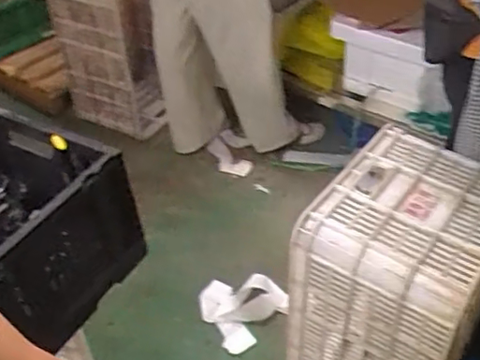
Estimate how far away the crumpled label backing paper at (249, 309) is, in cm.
165.7
